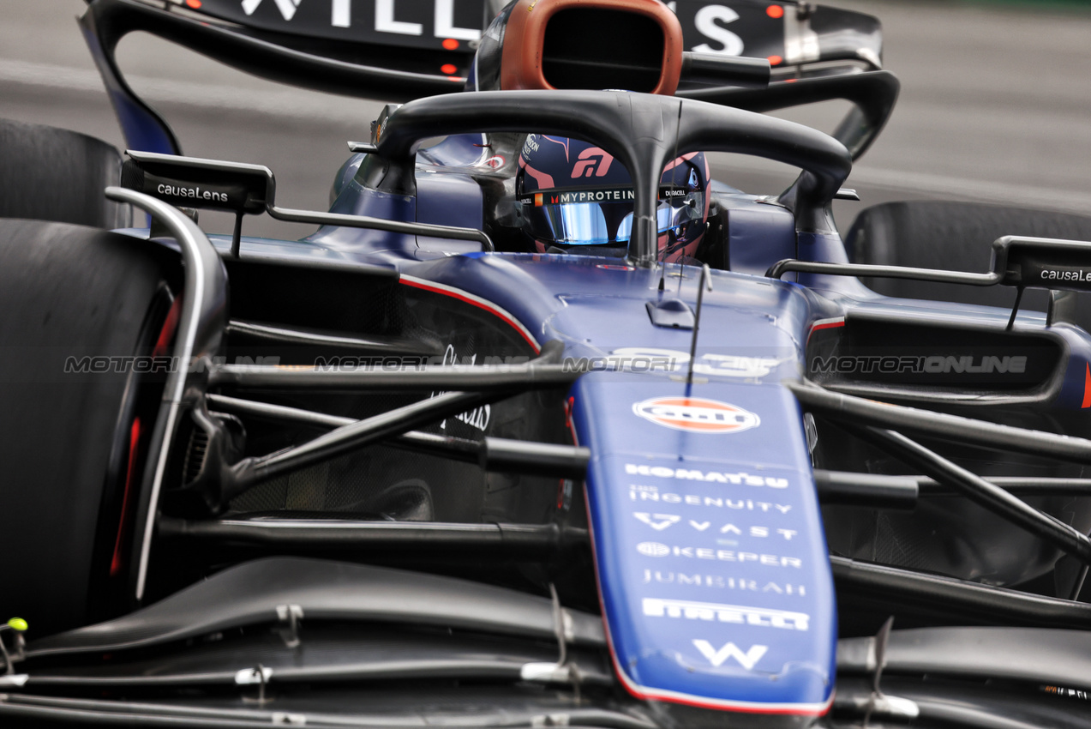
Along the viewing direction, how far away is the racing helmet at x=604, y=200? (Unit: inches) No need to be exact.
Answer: ~92 inches
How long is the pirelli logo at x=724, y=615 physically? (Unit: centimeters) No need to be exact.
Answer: ~15 centimeters
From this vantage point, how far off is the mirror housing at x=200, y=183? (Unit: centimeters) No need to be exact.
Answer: ~205 centimeters
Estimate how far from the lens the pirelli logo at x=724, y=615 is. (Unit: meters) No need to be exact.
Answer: ~1.55 meters
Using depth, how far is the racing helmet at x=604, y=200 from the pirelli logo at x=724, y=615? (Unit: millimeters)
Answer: ~919 millimeters
